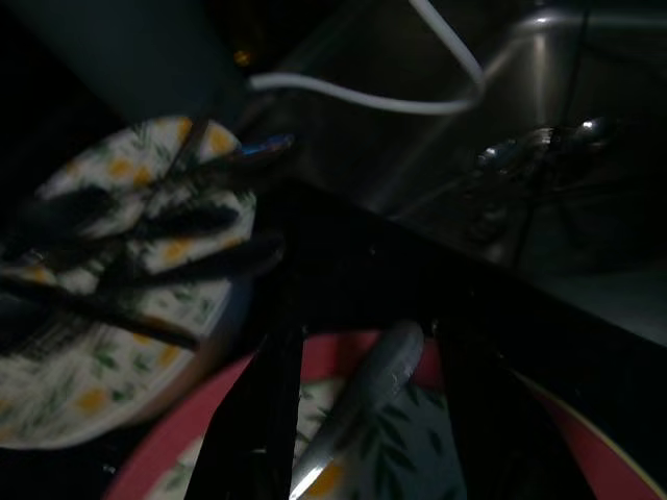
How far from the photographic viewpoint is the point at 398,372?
15.2cm

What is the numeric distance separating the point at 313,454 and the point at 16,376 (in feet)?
0.490

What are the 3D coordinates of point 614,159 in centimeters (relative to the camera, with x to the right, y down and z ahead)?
(28.3, -9.3, 43.5)

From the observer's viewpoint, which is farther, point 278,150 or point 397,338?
point 278,150

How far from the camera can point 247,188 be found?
0.653 ft

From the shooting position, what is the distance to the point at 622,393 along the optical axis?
14.3 centimetres

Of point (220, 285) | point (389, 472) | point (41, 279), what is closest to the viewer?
point (389, 472)

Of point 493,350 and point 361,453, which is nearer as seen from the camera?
point 493,350

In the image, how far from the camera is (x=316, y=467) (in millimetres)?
151

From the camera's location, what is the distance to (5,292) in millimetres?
222

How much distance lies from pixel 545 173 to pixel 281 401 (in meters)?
0.460

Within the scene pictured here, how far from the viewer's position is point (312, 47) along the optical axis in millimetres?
426

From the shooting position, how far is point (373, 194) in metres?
0.517

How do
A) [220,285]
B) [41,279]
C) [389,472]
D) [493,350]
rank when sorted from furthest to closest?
[41,279]
[220,285]
[389,472]
[493,350]

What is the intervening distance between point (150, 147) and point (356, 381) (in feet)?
0.634

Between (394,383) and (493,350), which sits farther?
(394,383)

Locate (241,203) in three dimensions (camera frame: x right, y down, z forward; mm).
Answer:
(-46, -21, 197)

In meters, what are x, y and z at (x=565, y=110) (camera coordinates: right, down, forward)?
(0.259, -0.160, 0.485)

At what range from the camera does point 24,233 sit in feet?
0.808

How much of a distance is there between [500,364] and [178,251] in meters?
0.155

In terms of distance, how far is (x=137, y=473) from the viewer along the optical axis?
17.5 centimetres

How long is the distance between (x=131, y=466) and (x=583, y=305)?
0.197m

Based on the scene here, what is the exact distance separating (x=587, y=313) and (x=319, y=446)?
0.114m
